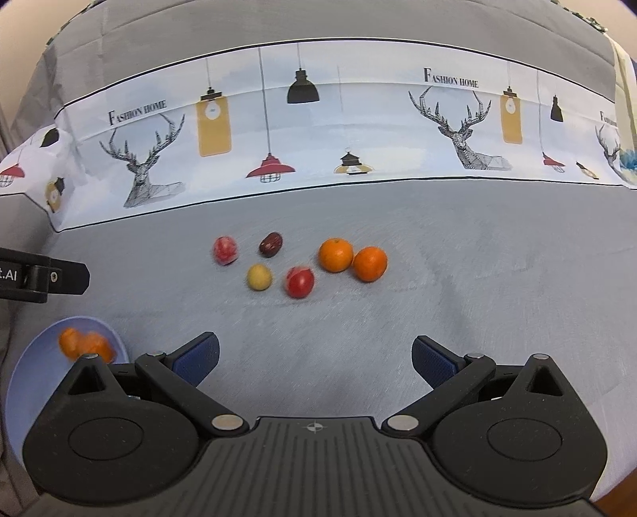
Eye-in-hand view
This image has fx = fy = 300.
1. Quick check: width of the small yellow fruit?
2.9 centimetres
2. I'm wondering how far the dark red date at x=271, y=243 is from the small yellow fruit at x=259, y=277.
5.1 centimetres
